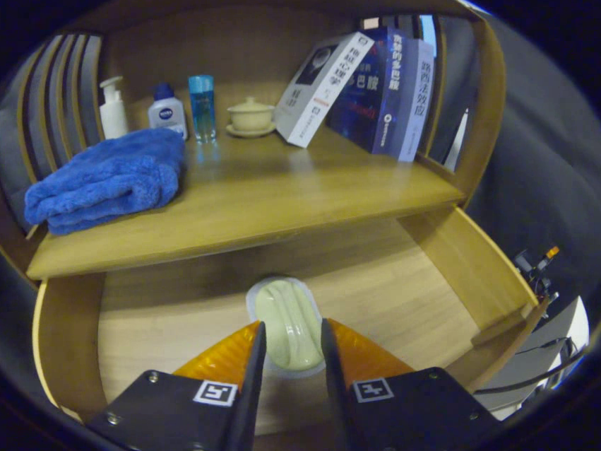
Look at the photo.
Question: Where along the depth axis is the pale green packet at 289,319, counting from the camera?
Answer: 0.221 meters.

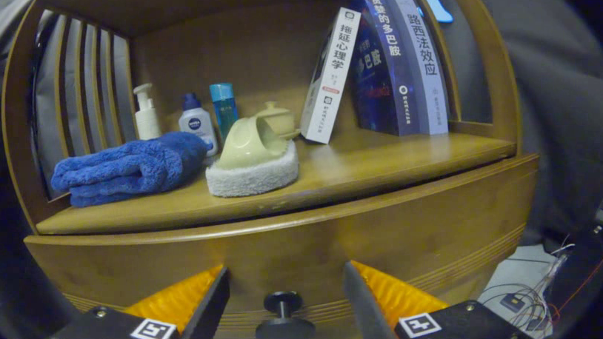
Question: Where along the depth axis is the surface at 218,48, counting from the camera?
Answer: 0.430 meters.

